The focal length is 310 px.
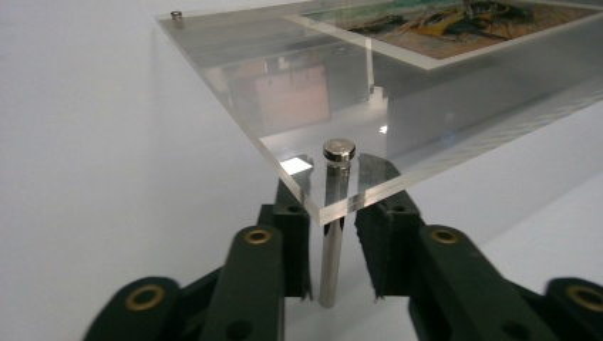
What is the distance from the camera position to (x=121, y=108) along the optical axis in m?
0.18

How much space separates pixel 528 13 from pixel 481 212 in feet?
0.47

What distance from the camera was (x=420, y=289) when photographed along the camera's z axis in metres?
0.07

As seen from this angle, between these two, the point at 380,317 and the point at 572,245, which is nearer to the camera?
the point at 380,317

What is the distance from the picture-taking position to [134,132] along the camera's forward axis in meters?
0.17

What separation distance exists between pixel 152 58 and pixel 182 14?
0.07 meters

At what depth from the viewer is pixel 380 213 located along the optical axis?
3.08 inches

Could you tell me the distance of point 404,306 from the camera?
0.389 feet

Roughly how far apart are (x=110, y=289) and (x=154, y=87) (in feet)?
0.41

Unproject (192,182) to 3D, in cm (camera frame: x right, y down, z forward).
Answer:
(-5.2, 0.6, 14.8)

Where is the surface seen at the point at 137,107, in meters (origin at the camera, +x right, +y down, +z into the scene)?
(-0.095, -0.037, 0.178)

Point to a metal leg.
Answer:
[332,235]

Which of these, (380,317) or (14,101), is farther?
(14,101)

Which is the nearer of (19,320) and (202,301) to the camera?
(202,301)

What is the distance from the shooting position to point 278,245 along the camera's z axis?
6.5cm

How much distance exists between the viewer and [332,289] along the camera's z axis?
0.11 meters

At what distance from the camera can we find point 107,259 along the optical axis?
12.1 centimetres

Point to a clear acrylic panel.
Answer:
(397,121)

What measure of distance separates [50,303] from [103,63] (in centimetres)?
15.6
